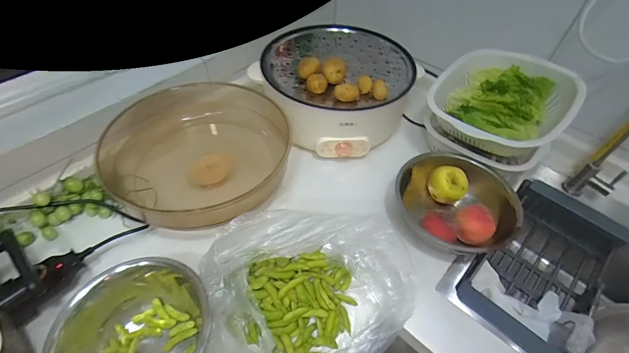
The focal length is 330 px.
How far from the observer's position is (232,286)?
52.2 cm

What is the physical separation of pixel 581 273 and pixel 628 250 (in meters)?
0.105

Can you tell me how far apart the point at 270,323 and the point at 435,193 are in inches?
15.80

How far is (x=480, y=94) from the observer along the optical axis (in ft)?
2.126

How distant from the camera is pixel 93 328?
0.477 metres

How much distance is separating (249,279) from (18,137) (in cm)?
54.5

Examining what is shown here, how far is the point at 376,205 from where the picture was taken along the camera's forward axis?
32.20 inches

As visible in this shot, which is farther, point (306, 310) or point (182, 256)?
point (182, 256)

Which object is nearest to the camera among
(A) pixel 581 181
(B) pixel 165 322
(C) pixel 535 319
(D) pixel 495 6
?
(B) pixel 165 322

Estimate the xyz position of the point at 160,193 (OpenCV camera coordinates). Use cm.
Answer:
(-31.3, 3.5, 67.1)

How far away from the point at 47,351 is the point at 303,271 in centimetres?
34.6

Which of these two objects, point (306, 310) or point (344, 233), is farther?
point (344, 233)

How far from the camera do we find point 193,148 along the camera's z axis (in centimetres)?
70.2

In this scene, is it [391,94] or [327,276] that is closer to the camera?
[327,276]

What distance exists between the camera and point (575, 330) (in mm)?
546

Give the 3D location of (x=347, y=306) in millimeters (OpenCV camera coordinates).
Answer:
(53, 211, 537)

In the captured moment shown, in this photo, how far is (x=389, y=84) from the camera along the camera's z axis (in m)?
0.704

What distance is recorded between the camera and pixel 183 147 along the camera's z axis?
0.694 metres

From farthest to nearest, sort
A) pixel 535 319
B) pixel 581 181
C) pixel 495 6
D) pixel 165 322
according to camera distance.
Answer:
pixel 495 6 → pixel 581 181 → pixel 535 319 → pixel 165 322

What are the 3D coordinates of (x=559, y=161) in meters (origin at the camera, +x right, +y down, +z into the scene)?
(0.560, -0.033, 0.752)

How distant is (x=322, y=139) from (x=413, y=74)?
0.797ft

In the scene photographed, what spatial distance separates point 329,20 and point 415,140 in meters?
0.466

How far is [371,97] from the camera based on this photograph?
2.214ft
